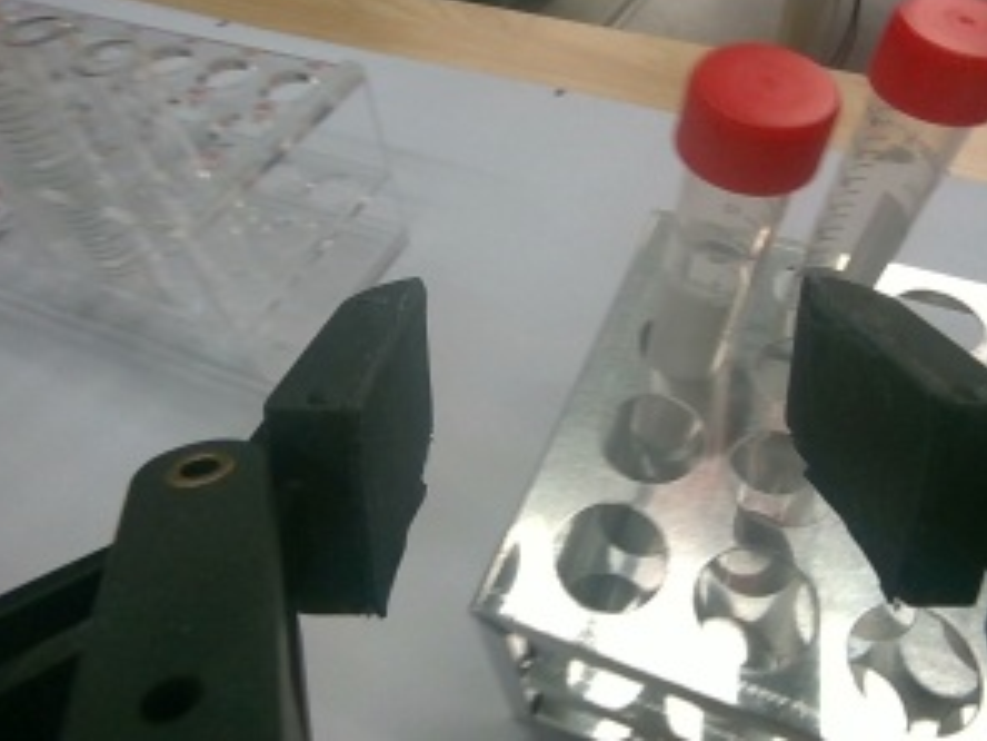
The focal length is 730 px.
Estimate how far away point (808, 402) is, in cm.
9.7
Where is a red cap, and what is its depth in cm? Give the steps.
Pixel: (765, 98)
Endpoints: (688, 96), (824, 141)
Size in the image = sqrt((824 - 688)^2 + (141 - 96)^2) = 143 px
True size: about 1.9 cm
Depth = focal length * true size / size in the image = 730 * 1.9 / 143 = 9.7 cm
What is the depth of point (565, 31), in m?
0.418
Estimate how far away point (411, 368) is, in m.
0.090
